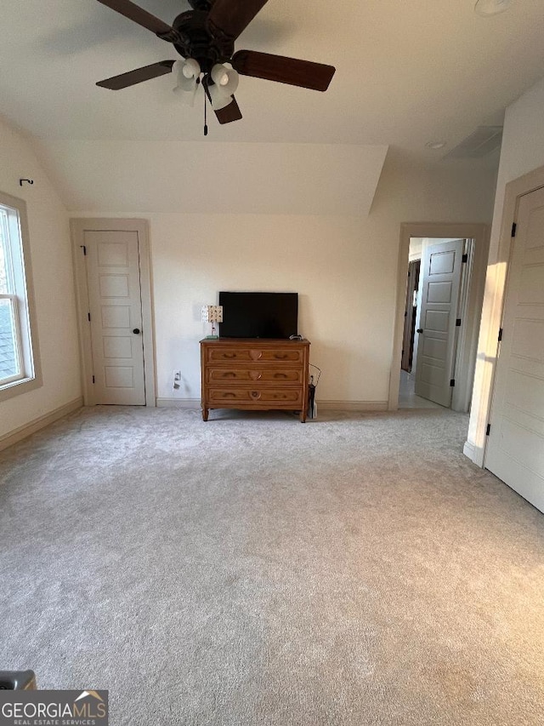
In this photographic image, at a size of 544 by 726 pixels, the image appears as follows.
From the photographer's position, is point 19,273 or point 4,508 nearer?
point 4,508

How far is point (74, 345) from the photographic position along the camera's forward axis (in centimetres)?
432

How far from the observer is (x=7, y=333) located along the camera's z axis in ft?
11.1

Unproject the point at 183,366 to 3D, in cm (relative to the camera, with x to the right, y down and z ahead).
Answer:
(-114, 4, 446)

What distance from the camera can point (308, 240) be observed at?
4176mm

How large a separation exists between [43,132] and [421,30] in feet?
10.8

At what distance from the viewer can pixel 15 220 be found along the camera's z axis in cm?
334

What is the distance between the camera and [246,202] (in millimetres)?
3994

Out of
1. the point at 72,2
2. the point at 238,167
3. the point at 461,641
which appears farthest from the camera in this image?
the point at 238,167

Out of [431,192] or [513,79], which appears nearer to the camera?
[513,79]

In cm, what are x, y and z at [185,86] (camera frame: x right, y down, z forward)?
(-44, -141, 177)

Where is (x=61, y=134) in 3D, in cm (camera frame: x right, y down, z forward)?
(-200, -218, 330)

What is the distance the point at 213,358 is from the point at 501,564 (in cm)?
294

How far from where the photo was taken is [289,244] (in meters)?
4.19

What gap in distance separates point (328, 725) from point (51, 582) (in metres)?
1.37

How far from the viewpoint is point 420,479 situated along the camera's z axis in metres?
2.71

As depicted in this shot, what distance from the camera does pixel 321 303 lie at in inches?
169

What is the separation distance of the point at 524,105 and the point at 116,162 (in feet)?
11.9

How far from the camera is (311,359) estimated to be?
4.41m

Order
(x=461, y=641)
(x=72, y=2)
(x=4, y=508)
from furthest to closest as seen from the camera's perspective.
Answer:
1. (x=4, y=508)
2. (x=72, y=2)
3. (x=461, y=641)

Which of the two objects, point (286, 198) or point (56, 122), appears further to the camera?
point (286, 198)

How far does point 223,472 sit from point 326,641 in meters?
1.53

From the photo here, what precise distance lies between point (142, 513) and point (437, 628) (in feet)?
5.62
